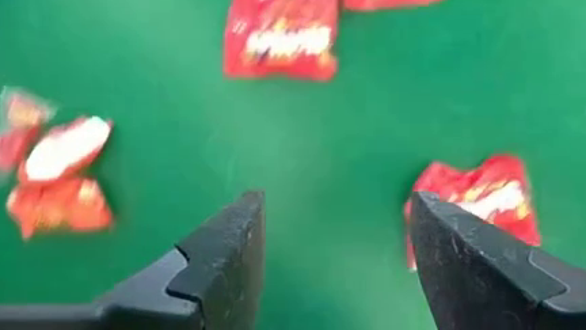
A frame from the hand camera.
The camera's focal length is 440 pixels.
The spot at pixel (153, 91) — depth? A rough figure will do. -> 33 cm
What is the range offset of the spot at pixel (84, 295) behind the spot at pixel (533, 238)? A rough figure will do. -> 6 cm
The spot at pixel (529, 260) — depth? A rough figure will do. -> 7 cm
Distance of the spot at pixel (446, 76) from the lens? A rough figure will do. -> 30 cm
